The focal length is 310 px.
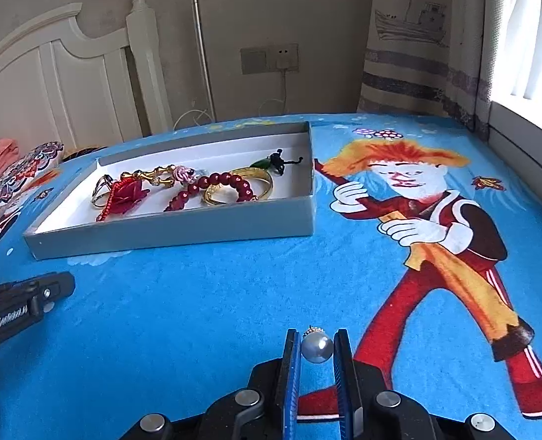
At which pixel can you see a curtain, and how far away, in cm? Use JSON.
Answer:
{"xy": [417, 27], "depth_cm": 48.7}

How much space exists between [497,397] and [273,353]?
0.395 feet

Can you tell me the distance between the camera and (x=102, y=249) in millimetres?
240

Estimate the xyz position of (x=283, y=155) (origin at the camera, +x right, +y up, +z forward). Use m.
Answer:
(0.013, 0.072, 0.339)

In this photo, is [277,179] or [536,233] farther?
[277,179]

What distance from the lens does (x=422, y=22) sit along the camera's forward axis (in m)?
0.48

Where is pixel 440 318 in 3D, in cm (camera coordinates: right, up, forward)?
(9.4, -5.3, 14.5)

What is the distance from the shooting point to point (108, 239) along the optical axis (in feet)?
0.76

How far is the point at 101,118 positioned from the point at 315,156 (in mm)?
998

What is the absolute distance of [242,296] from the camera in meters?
0.18

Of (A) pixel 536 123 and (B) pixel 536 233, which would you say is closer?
(B) pixel 536 233

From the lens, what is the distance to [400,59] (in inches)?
21.10

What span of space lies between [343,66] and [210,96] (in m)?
0.41

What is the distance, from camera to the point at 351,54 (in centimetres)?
82.8

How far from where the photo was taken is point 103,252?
0.799ft

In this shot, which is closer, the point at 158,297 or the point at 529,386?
the point at 529,386

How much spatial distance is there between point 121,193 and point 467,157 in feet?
1.26

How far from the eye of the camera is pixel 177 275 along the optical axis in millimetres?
207
